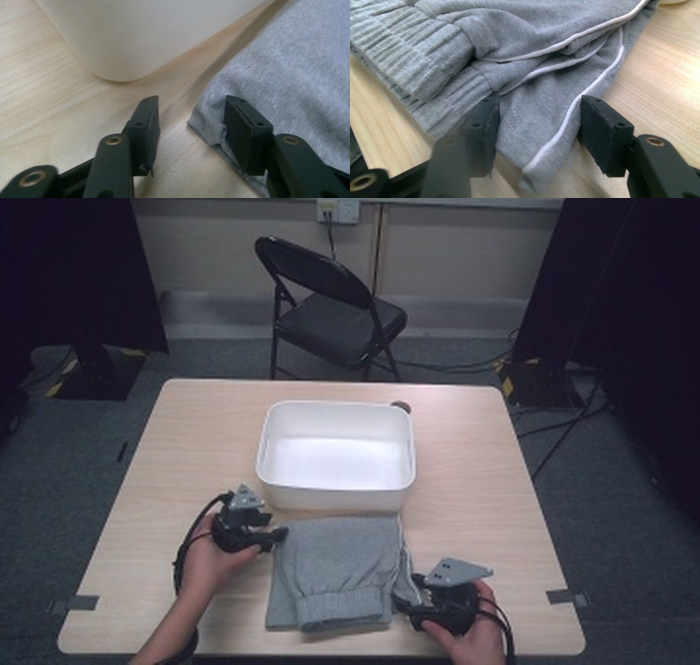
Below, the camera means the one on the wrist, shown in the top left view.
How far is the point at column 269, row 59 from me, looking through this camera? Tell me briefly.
Close to 5.2 inches.

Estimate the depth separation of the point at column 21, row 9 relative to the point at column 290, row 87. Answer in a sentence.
My estimate is 1.1 inches.

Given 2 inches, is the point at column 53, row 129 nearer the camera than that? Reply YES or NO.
NO

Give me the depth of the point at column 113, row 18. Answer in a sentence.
That's 2.8 inches.

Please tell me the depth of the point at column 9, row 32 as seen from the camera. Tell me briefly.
5.5 inches or so.

